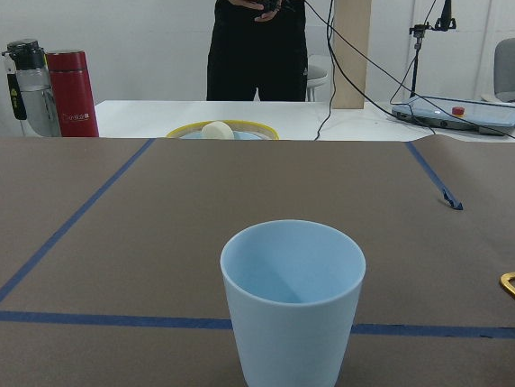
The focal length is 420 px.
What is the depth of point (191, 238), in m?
0.402
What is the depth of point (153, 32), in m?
2.429
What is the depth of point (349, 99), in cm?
123.3
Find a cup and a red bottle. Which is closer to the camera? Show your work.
Cup: pixel (293, 273), depth ≈ 26.8 cm
Red bottle: pixel (67, 64), depth ≈ 70.9 cm
Comparison: 26.8 < 70.9
Answer: cup
